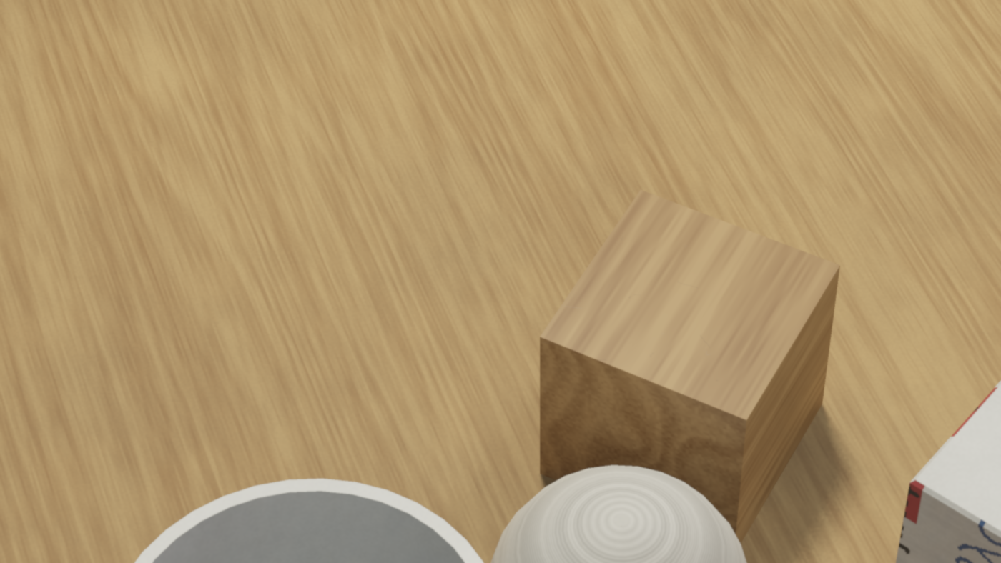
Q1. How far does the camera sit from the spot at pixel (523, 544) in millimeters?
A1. 552 mm

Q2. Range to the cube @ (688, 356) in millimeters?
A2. 582 mm

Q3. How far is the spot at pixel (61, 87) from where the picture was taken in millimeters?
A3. 711 mm

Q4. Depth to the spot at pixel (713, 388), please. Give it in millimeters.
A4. 576 mm

